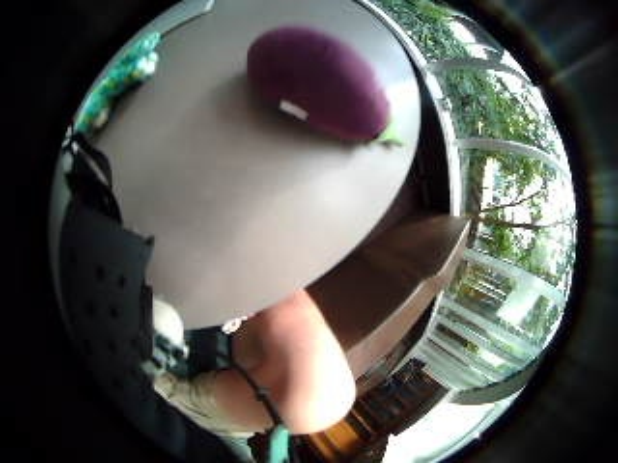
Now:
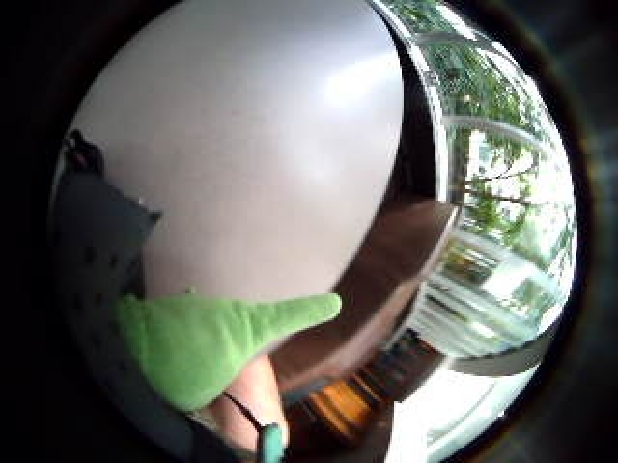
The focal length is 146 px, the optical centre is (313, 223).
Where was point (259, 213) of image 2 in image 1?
[358, 151]
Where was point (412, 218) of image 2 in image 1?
[427, 230]
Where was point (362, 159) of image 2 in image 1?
[398, 145]
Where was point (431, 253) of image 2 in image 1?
[445, 257]
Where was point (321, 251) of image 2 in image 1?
[380, 188]
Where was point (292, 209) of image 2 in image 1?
[370, 156]
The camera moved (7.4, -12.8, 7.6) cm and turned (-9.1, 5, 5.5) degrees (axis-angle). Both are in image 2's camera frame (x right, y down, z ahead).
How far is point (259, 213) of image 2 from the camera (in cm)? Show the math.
In image 1: (358, 151)
Lens distortion: too large to triangulate
Estimated depth ≈ 9.7 cm
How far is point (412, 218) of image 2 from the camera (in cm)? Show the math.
In image 1: (427, 230)
Lens distortion: too large to triangulate
Estimated depth ≈ 77.8 cm
